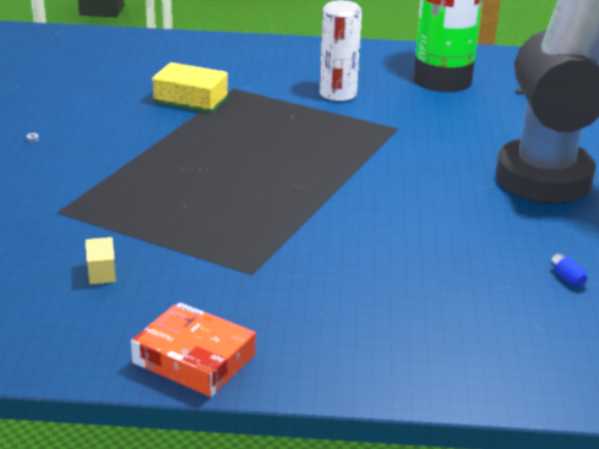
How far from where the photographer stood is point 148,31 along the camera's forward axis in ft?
5.560

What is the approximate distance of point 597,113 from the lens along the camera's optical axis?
1.192 metres

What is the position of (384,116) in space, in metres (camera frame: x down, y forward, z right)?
(-0.150, 1.441, 0.118)

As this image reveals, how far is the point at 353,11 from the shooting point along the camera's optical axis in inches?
55.63

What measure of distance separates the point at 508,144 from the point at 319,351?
0.454 m

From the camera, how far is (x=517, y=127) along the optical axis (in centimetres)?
142.2

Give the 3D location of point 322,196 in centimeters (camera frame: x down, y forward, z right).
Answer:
(-3.4, 124.6, 2.8)

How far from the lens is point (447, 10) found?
4.767 ft

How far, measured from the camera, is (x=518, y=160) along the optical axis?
1264 millimetres

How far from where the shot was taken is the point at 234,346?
0.949 m

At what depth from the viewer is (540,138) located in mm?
1231

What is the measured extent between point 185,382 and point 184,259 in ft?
0.693

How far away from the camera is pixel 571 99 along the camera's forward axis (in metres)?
1.182

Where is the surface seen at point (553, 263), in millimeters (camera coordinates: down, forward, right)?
(43, 1114, 275)
